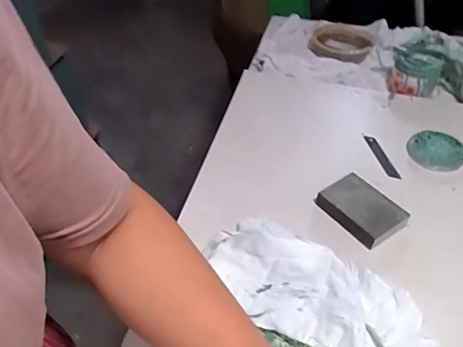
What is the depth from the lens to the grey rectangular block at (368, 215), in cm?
56.9
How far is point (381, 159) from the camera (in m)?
0.659
